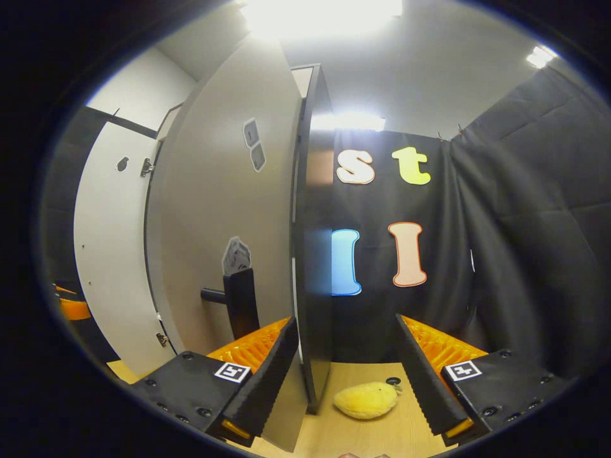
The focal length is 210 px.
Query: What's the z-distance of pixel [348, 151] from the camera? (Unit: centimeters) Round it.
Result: The depth is 92 centimeters.
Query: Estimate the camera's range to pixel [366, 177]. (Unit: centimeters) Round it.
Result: About 86 centimeters.
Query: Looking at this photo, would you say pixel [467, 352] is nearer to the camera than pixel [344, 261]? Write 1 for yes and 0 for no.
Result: 1
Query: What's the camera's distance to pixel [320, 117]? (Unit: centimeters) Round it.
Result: That's 39 centimeters.
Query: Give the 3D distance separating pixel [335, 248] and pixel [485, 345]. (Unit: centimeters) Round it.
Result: ~76 centimeters
